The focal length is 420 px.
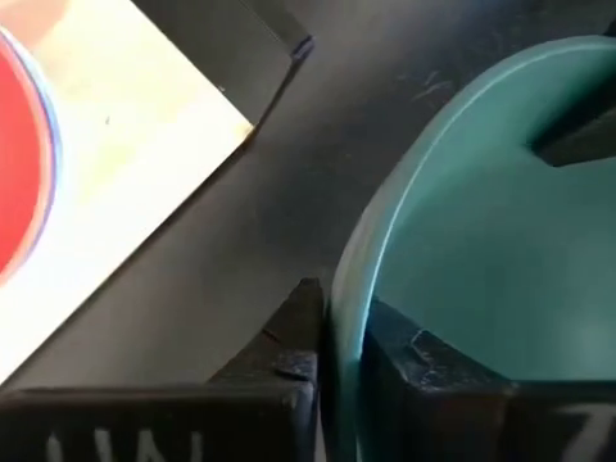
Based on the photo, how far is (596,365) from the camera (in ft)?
0.497

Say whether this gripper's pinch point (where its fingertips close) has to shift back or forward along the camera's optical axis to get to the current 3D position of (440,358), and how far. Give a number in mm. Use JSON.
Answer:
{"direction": "back", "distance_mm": 44}

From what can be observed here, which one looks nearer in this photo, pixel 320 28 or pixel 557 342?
pixel 557 342

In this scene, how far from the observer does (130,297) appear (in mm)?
298

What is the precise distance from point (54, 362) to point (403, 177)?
0.301 meters

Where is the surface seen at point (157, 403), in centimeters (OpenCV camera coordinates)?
(-1.3, 1.5, 3.5)

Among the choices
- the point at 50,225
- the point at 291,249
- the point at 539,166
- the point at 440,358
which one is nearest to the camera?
the point at 440,358

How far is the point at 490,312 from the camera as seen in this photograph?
0.146 meters

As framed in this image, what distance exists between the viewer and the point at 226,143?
270 mm

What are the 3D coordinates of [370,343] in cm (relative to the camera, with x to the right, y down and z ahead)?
(1.1, 2.0, 7.5)

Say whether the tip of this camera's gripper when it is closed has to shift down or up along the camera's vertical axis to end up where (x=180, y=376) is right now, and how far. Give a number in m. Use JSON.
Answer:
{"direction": "down", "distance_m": 0.090}

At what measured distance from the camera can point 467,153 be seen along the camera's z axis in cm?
12.3

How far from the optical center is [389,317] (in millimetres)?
81

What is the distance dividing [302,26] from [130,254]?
211 mm

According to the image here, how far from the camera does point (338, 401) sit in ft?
0.250

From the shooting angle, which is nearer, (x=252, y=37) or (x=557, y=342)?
(x=557, y=342)

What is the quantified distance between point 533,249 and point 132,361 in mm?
271

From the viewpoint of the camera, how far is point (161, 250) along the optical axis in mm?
302

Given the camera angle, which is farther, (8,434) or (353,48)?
(353,48)

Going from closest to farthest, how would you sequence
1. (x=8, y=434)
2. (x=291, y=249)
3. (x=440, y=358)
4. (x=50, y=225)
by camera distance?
(x=8, y=434), (x=440, y=358), (x=50, y=225), (x=291, y=249)

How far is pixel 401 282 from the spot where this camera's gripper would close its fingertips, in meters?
0.031

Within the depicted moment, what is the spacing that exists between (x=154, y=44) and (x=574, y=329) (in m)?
0.265

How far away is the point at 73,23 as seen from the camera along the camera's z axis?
0.803 ft

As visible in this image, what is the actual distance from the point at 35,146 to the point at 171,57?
0.114m

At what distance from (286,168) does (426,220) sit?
0.667ft

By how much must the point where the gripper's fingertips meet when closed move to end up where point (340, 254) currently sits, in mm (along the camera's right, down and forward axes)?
(18, 0, 222)

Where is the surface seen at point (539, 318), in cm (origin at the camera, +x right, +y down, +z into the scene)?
(8.2, 3.1, 15.0)
